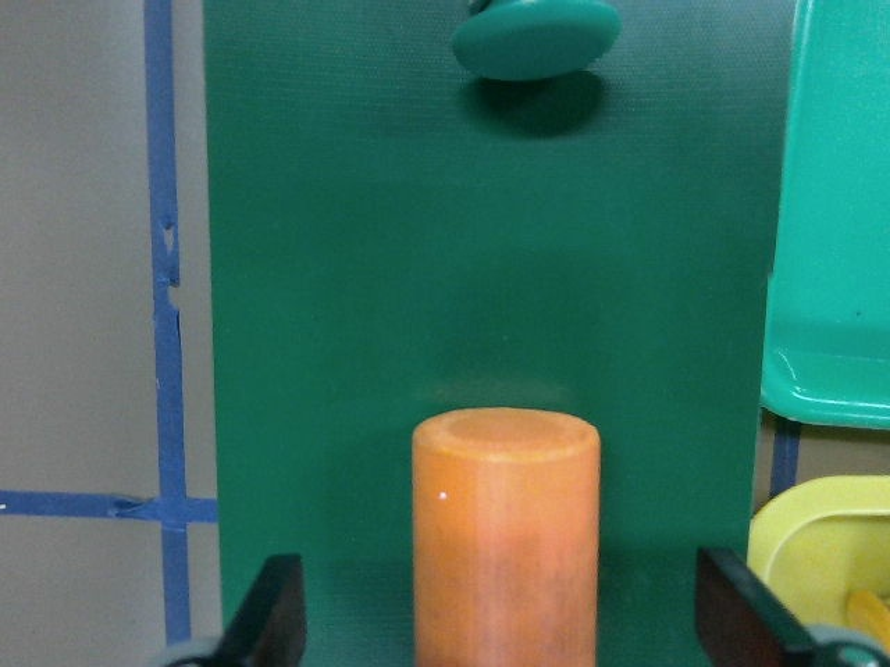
According to the wrist camera, the orange cylinder at pixel (x=508, y=528) sits relative to the claw's center line at 2 centimeters up.
The orange cylinder at pixel (x=508, y=528) appears at a camera distance of 14 centimeters.
